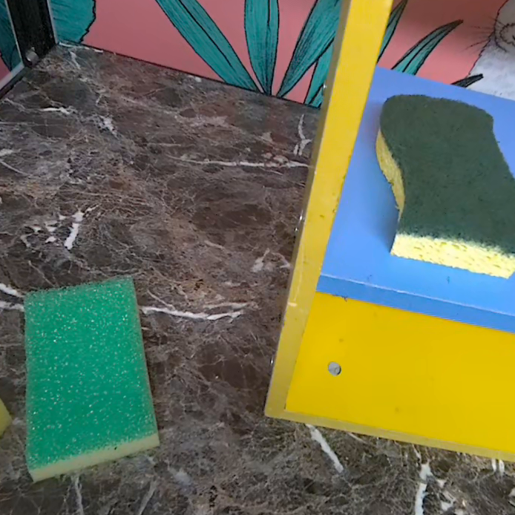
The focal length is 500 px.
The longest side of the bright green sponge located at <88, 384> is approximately 11.4 centimeters.
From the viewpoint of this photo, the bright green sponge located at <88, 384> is 30.7 centimeters away.
